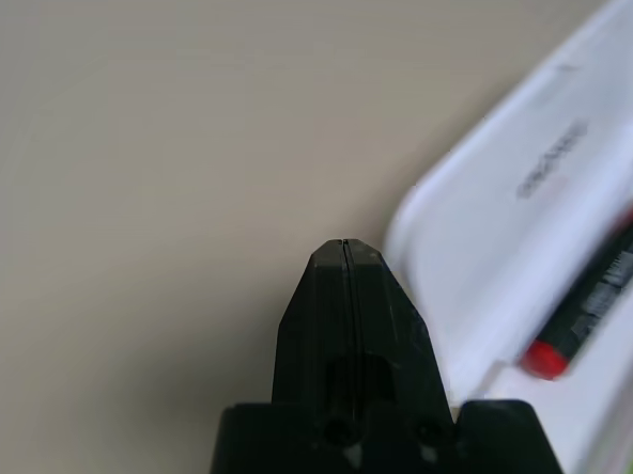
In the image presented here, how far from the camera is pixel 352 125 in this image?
0.23m

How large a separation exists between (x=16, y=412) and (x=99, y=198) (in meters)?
0.09

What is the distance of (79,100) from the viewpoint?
0.22 meters

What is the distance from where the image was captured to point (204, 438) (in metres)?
0.15

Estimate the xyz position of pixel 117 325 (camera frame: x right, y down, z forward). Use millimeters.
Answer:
(-78, 35, 164)

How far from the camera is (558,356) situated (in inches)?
6.41

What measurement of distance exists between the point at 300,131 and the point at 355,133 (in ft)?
0.10

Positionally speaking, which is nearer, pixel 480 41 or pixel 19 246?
pixel 19 246

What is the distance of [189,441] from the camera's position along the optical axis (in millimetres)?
147

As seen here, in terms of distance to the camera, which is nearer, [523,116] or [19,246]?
[523,116]

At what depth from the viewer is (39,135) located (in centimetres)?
20.6

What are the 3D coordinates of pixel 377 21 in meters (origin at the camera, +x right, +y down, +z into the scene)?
(0.040, -0.142, 0.277)

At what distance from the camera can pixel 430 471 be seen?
2.21 inches

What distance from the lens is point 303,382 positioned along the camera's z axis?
75 millimetres

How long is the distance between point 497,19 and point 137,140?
0.825 feet

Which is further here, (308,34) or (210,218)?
(308,34)

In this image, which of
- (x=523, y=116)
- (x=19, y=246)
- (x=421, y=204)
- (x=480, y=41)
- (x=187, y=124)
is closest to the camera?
(x=421, y=204)

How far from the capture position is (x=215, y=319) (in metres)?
0.17

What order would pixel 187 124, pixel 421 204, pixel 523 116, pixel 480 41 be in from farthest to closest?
pixel 480 41 > pixel 187 124 > pixel 523 116 > pixel 421 204

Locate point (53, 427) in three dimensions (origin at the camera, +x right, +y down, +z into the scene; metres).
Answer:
(-0.091, 0.066, 0.145)

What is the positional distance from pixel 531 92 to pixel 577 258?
3.40 inches

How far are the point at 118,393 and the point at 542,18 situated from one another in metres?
0.35

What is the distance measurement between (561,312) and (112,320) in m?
0.18
